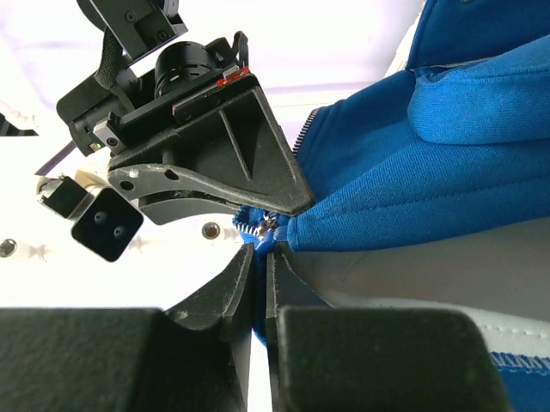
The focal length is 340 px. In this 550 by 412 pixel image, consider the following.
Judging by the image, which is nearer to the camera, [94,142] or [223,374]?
[223,374]

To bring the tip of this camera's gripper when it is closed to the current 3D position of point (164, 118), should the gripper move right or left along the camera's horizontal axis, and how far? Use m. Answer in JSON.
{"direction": "left", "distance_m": 0.060}

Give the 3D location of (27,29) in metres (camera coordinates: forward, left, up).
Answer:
(0.655, 0.491, 0.355)

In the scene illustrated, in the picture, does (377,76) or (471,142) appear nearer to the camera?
(471,142)

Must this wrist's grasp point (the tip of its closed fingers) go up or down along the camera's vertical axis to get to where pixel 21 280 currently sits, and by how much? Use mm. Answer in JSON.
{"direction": "down", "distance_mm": 88}

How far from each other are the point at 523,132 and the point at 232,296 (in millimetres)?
117

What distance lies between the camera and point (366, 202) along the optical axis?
0.132 meters

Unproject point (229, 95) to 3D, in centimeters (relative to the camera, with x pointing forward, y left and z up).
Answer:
(18.5, 2.7, 6.3)

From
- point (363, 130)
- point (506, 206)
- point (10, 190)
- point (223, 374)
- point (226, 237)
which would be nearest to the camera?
point (223, 374)

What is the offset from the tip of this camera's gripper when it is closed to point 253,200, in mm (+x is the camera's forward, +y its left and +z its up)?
(8, 5, 23)

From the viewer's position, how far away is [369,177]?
13.7 centimetres

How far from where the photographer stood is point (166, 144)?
0.619 feet

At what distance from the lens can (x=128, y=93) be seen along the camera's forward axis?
0.805 ft

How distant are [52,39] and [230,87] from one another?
71.6cm

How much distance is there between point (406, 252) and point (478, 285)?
3.2cm

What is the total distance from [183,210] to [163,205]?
12 mm

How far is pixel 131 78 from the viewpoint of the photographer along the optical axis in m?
0.255

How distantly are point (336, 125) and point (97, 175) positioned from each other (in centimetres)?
15.6

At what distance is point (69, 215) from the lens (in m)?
0.212

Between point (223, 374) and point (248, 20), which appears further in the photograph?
point (248, 20)

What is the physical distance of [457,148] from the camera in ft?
0.433

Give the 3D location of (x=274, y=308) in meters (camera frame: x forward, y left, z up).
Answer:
(0.081, 0.001, -0.024)

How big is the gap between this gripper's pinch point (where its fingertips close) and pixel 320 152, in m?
0.062

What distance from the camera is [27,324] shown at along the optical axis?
1.32 inches

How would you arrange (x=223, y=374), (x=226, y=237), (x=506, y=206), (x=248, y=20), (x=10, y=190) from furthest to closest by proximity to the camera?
(x=248, y=20) → (x=10, y=190) → (x=226, y=237) → (x=506, y=206) → (x=223, y=374)

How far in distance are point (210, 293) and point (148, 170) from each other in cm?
11.3

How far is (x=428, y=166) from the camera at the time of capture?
0.131 m
